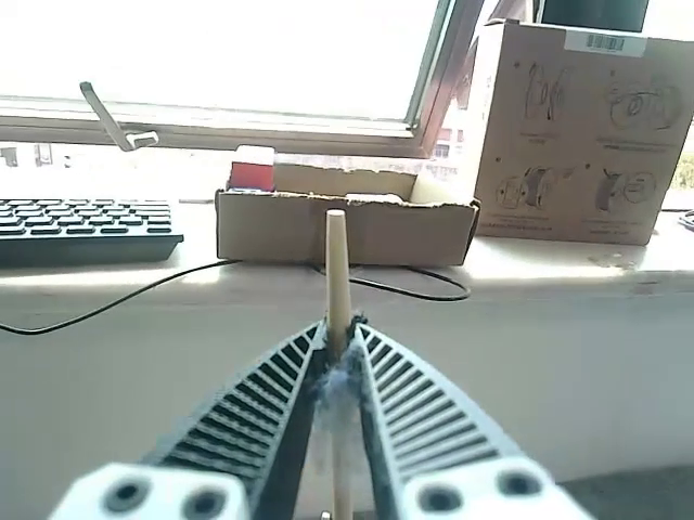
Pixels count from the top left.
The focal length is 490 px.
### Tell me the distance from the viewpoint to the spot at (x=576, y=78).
408 mm.

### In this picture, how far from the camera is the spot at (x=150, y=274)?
311 mm.

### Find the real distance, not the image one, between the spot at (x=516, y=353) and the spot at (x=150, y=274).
318 mm.

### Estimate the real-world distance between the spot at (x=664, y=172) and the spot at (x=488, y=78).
192 mm.

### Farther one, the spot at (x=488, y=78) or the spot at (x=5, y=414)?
The spot at (x=488, y=78).

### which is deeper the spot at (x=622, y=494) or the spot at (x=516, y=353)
The spot at (x=622, y=494).

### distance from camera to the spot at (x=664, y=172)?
453 mm.

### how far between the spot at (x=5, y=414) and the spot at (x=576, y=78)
510 mm.

